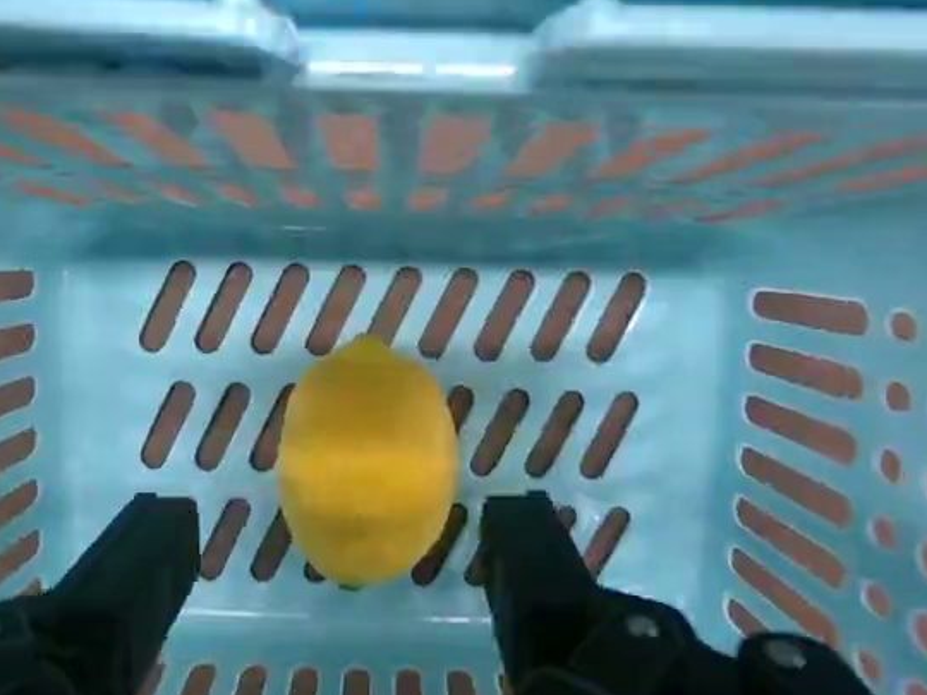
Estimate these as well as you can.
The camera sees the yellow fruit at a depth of 0.207m.
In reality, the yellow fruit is 0.061m wide.
